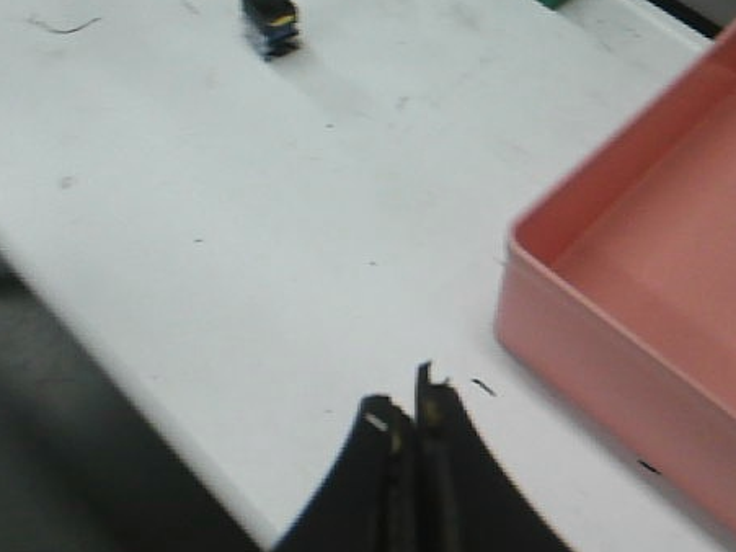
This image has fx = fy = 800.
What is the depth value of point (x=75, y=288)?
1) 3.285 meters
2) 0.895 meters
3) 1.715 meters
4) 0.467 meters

4

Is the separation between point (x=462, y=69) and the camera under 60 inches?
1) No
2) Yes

2

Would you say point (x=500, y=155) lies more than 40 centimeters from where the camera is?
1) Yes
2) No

1

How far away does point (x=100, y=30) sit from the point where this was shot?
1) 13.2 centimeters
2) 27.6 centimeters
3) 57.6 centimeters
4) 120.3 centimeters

3

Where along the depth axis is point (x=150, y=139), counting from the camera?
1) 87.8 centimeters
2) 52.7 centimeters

2

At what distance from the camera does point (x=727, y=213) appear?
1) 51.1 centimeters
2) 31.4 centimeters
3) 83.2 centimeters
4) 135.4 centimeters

1

